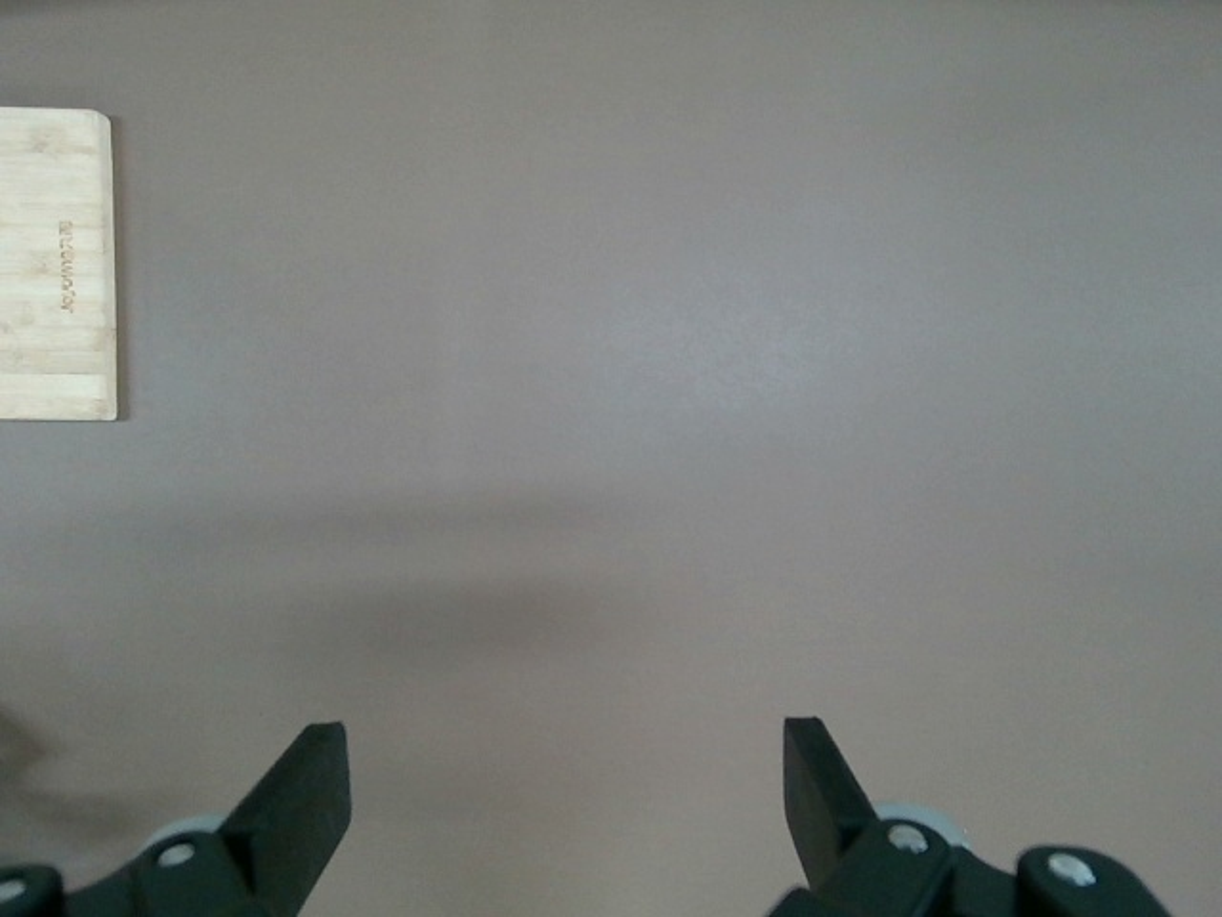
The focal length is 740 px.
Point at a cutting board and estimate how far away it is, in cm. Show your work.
Location: (58, 199)
Endpoints: (58, 109), (58, 419)
Size in the image = 419 - 109 = 310 px
Real size ≈ 23.8 cm
Distance = focal length × real size / size in the image = 740 × 23.8 / 310 = 56.8 cm
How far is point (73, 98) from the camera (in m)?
0.57
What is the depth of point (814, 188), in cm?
58.1
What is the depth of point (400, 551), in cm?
59.9
